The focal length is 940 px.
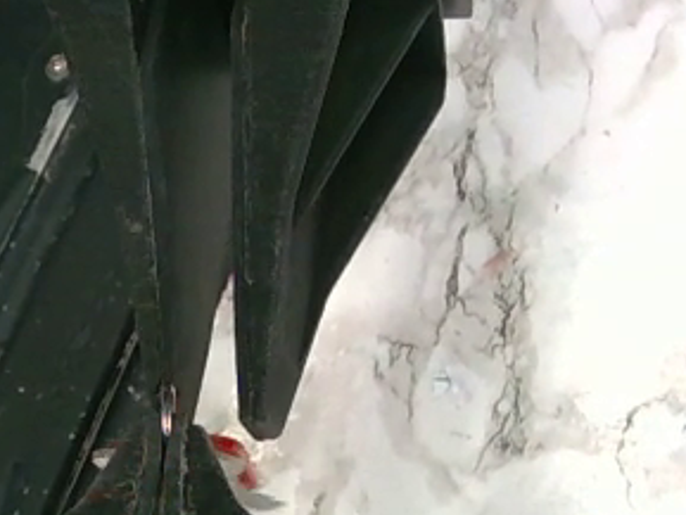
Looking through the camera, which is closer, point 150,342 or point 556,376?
point 150,342

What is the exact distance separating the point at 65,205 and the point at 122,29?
0.813ft

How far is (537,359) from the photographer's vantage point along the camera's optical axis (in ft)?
1.083

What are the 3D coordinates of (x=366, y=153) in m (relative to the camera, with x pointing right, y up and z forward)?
(0.004, 0.019, 0.179)

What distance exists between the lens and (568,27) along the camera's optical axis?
0.388 metres

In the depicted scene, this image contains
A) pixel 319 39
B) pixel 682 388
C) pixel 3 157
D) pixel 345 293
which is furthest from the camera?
pixel 3 157

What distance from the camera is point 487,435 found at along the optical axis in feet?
1.051

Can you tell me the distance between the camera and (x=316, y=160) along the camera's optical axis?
157mm

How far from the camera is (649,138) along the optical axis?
0.364m

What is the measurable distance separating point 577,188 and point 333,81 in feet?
0.701

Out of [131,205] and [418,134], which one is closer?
[131,205]

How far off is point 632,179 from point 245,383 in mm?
243

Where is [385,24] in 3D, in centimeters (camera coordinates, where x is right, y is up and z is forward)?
(0.7, 4.0, 16.5)

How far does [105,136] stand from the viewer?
0.142 metres

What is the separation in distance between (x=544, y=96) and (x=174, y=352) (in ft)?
0.838

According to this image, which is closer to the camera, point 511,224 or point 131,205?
point 131,205

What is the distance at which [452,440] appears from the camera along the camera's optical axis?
0.320 meters

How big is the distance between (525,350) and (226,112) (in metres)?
0.189

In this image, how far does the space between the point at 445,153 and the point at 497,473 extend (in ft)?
0.405

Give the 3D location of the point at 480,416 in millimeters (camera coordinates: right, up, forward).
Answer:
(46, -54, 323)

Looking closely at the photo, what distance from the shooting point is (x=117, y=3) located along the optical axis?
13.3 centimetres

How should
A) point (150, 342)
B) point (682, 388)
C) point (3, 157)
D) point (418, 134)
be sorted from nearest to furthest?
point (150, 342), point (418, 134), point (682, 388), point (3, 157)

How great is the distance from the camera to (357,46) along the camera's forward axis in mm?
164
